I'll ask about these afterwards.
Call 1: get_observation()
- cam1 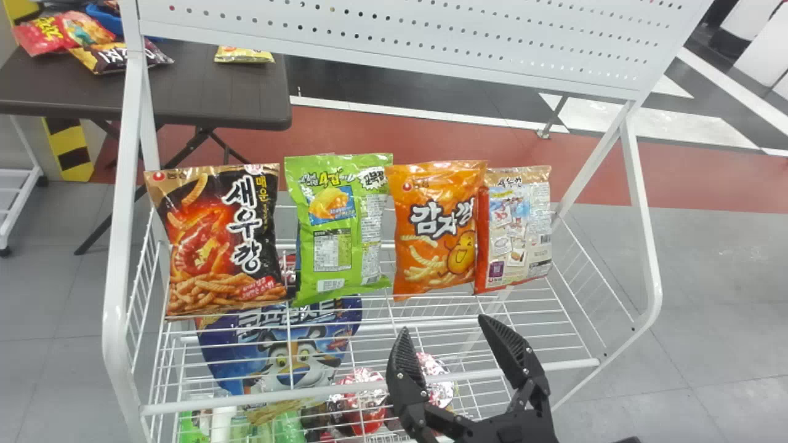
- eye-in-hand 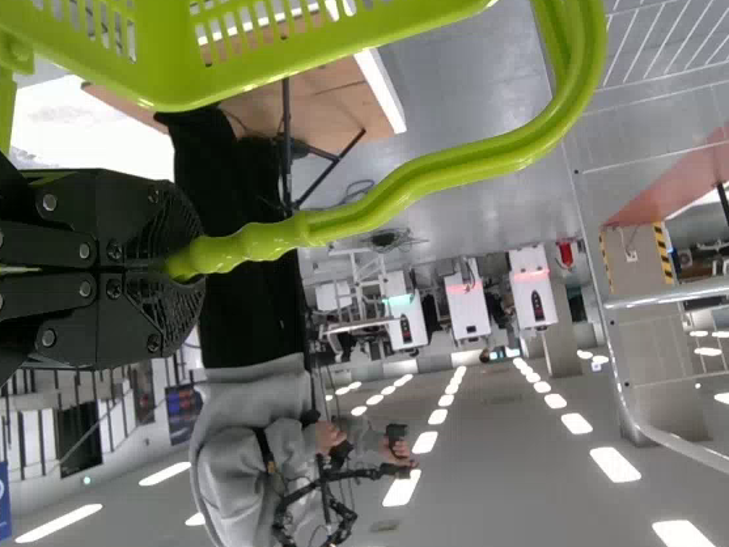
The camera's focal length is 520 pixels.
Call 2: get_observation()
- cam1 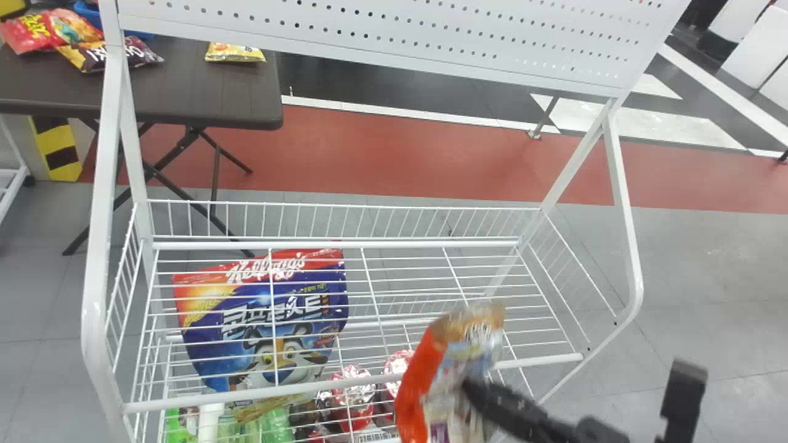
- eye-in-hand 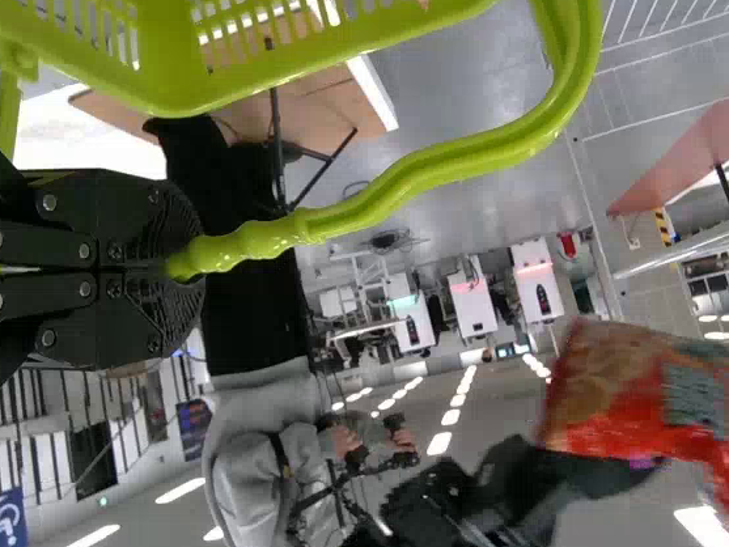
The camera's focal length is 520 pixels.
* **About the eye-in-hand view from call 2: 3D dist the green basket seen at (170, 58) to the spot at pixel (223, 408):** 50.5 inches
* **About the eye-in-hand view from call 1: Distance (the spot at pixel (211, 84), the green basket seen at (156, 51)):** 1.7 inches
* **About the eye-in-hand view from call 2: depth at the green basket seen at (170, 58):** 14.7 inches
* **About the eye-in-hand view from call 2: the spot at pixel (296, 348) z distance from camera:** 62.2 inches
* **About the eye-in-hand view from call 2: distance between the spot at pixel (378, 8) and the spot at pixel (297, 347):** 52.0 inches
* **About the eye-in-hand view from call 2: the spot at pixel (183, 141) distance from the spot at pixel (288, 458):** 37.2 inches
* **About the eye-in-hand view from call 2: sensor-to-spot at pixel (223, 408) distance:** 59.1 inches
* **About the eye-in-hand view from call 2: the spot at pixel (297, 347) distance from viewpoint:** 62.4 inches
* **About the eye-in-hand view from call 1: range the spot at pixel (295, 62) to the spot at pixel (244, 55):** 1.8 inches
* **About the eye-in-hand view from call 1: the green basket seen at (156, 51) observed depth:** 15.1 inches
